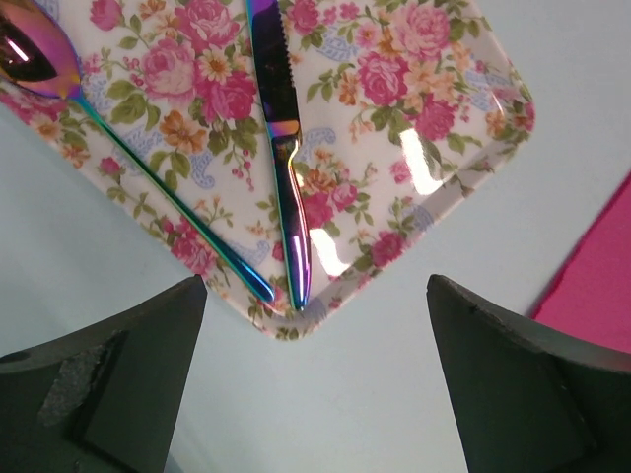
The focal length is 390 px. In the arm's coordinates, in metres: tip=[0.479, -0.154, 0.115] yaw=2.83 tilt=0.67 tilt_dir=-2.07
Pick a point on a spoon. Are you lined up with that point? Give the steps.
Spoon: pixel (37, 54)
Where the gripper would land if lowered straight down: (294, 236)
Gap right in the picture ~ -0.117 m
Gap up in the picture ~ 0.095 m
Picture right, in the arm's axes = (cos(yaw), sin(yaw)) = (cos(2.83), sin(2.83)) = (-0.952, 0.307)
Picture up, in the arm's axes = (-sin(yaw), cos(yaw)) = (-0.307, -0.952)
Move = gap right * picture right + gap up * picture up = -0.117 * (-0.952, 0.307) + 0.095 * (-0.307, -0.952) = (0.082, -0.126) m
Goal = tip + move = (0.479, -0.154) + (0.082, -0.126) = (0.561, -0.280) m
Distance to move = sqrt(0.082**2 + (-0.126)**2) = 0.150 m
Lined up (within 0.02 m)? 0.150 >= 0.02, so no
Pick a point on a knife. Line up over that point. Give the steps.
Knife: pixel (274, 79)
Where the gripper would land if lowered straight down: (294, 236)
Gap right in the picture ~ -0.010 m
Gap up in the picture ~ 0.088 m
Picture right, in the arm's axes = (cos(yaw), sin(yaw)) = (cos(2.83), sin(2.83)) = (-0.952, 0.307)
Picture up, in the arm's axes = (-sin(yaw), cos(yaw)) = (-0.307, -0.952)
Move = gap right * picture right + gap up * picture up = -0.010 * (-0.952, 0.307) + 0.088 * (-0.307, -0.952) = (-0.017, -0.087) m
Goal = tip + move = (0.479, -0.154) + (-0.017, -0.087) = (0.462, -0.241) m
Distance to move = sqrt((-0.017)**2 + (-0.087)**2) = 0.089 m
Lined up before the move (within 0.02 m)? 0.089 >= 0.02, so no
